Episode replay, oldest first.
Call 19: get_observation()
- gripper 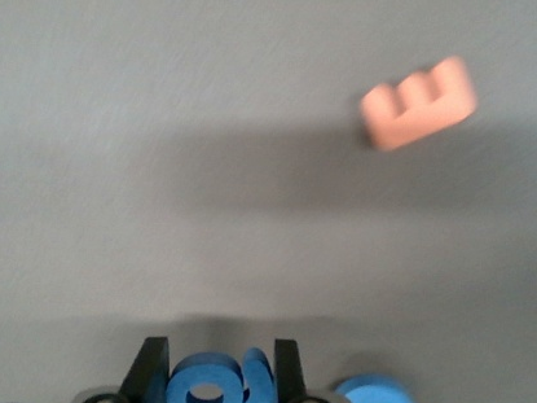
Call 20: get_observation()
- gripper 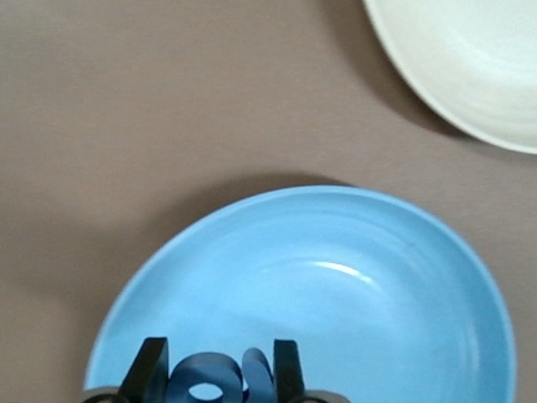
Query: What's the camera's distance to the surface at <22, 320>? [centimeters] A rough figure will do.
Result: Approximately 22 centimetres
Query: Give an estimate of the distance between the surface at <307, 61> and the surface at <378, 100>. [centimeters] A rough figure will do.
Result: Approximately 4 centimetres
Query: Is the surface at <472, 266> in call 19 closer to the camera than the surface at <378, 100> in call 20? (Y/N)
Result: Y
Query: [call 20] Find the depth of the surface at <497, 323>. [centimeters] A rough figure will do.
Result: Approximately 24 centimetres
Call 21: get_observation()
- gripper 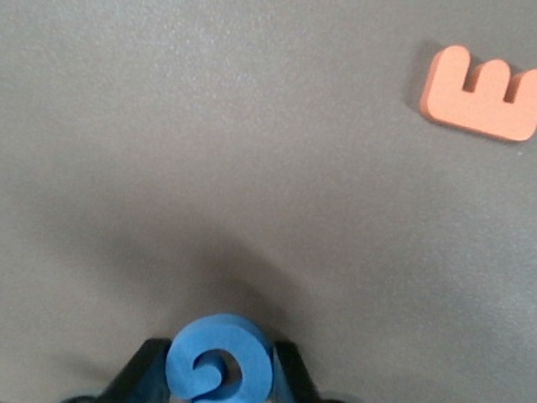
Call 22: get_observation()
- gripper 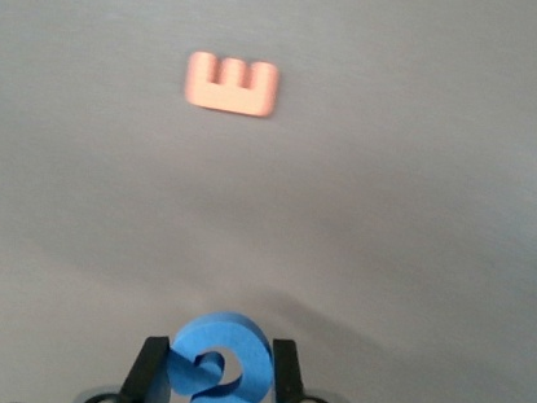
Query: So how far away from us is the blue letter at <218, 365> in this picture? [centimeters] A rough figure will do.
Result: Approximately 15 centimetres
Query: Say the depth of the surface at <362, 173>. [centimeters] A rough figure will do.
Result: Approximately 20 centimetres
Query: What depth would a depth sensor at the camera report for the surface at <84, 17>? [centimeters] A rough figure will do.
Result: Approximately 20 centimetres
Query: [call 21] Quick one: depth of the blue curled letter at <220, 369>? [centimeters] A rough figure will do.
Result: Approximately 14 centimetres
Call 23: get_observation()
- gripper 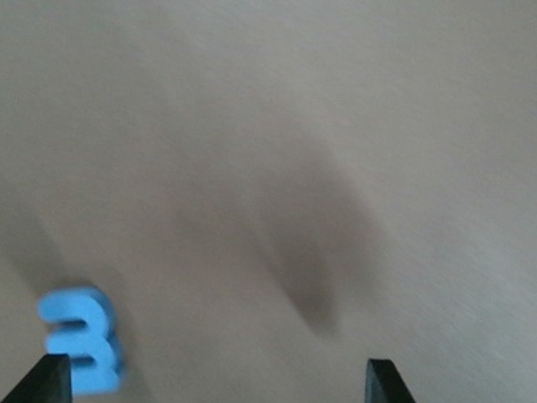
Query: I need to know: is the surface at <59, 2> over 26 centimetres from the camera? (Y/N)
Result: N
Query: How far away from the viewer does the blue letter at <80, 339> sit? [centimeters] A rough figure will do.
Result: Approximately 18 centimetres
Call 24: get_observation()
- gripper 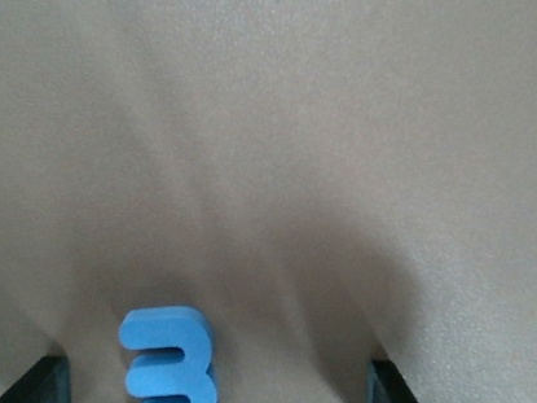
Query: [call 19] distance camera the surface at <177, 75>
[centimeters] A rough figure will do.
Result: Approximately 17 centimetres
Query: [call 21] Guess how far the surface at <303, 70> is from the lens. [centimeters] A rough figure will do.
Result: Approximately 14 centimetres
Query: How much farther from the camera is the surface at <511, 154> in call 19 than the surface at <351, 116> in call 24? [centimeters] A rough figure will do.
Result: 4 centimetres
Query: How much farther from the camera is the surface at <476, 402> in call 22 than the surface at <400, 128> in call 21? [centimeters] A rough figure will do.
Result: 7 centimetres
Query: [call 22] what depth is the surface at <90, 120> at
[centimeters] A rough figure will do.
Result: Approximately 21 centimetres
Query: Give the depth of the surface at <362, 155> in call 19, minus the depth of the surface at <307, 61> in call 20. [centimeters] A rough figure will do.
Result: -5 centimetres
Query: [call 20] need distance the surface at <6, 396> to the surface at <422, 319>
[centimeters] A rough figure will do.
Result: Approximately 20 centimetres
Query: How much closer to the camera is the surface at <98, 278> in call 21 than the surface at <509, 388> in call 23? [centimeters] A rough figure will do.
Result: 3 centimetres
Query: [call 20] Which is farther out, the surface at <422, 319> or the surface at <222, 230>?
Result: The surface at <422, 319>
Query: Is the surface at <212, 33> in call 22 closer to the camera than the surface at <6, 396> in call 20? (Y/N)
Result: Y
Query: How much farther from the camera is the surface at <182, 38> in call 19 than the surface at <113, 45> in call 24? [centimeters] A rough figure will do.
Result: 4 centimetres
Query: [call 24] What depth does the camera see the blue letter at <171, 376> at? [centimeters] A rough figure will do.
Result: Approximately 13 centimetres
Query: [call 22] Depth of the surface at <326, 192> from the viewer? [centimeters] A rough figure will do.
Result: Approximately 20 centimetres
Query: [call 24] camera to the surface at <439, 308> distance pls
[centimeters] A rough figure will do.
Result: Approximately 14 centimetres
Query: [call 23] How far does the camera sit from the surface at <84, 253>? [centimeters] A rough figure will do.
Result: Approximately 18 centimetres
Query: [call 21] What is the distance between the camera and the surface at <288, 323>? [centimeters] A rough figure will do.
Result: Approximately 15 centimetres
